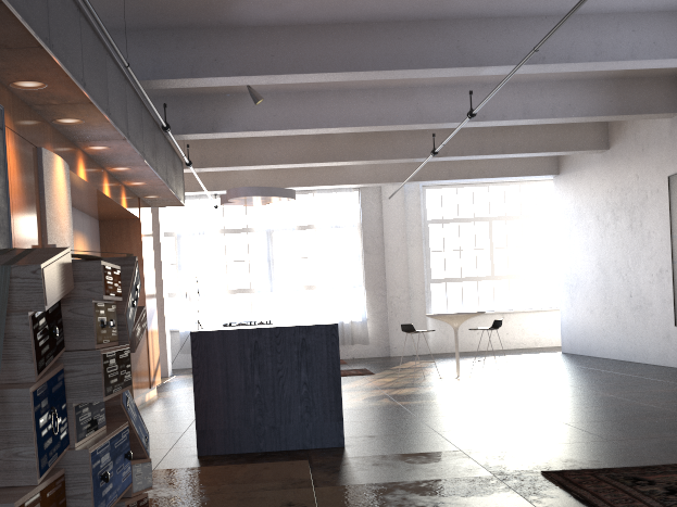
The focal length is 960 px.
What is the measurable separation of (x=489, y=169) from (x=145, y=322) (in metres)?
15.7

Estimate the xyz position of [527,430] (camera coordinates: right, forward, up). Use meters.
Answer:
(1.54, 7.73, -1.44)

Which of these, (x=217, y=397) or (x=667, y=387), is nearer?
(x=217, y=397)

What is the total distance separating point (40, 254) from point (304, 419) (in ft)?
16.3

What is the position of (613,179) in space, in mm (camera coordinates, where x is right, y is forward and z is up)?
(4479, 15836, 1194)

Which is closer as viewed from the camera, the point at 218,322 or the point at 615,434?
the point at 615,434

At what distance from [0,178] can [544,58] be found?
677 cm

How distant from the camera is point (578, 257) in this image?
17.8 meters

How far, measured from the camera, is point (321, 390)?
7.39 metres

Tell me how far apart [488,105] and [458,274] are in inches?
357

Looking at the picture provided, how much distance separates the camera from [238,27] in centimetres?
988

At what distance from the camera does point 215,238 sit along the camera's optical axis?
21.1 meters

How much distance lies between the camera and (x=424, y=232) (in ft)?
70.8

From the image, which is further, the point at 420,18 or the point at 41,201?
the point at 420,18

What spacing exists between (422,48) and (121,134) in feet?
10.8

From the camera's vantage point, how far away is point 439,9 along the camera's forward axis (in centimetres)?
969

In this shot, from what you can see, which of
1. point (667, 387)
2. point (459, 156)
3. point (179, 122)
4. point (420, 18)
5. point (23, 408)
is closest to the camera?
point (23, 408)

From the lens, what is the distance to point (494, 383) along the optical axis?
1245 cm

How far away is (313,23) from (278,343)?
393 cm

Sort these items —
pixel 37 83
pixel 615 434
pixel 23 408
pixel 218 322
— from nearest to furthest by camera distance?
pixel 23 408 < pixel 37 83 < pixel 615 434 < pixel 218 322

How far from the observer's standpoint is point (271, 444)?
734 cm

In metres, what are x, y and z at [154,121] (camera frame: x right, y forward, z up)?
(-2.08, 11.05, 1.49)

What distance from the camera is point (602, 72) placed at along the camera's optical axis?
12717mm
